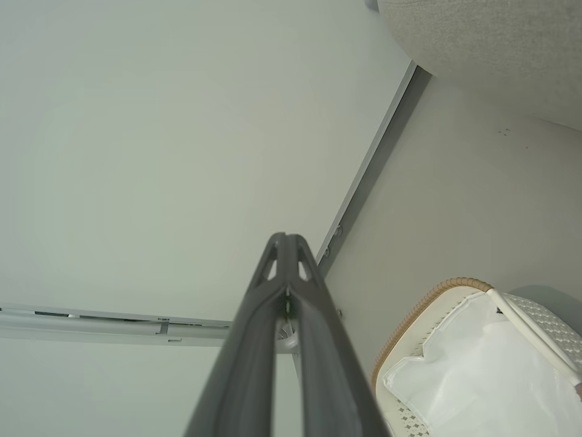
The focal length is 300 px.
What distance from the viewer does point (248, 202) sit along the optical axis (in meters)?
0.827

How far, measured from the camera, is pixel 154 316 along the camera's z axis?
979 mm

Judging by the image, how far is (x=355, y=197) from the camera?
95.0 centimetres

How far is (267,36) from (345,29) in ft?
0.544

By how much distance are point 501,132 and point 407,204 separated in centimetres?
25.2

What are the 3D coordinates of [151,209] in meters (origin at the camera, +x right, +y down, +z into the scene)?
(-0.372, -0.024, 0.778)

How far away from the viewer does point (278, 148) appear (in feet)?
2.497

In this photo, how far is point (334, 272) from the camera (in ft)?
3.358

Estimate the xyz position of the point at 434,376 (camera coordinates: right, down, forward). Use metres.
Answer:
(0.242, 0.264, 0.483)

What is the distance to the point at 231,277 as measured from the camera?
3.152 feet

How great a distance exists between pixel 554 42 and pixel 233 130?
60.6 centimetres

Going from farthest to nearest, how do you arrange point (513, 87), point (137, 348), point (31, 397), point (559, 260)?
point (137, 348)
point (31, 397)
point (559, 260)
point (513, 87)

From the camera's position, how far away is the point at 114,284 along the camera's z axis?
88.0cm

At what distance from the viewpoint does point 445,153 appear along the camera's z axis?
68.4cm

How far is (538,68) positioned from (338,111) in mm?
519

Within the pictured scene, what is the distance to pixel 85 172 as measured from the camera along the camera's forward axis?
2.244ft

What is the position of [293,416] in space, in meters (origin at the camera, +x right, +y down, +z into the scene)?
(0.008, 0.564, 0.802)

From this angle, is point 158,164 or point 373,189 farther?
point 373,189

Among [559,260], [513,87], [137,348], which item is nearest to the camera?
[513,87]

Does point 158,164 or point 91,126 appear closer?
point 91,126

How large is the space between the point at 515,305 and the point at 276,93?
1.963ft

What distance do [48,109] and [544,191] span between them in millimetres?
933
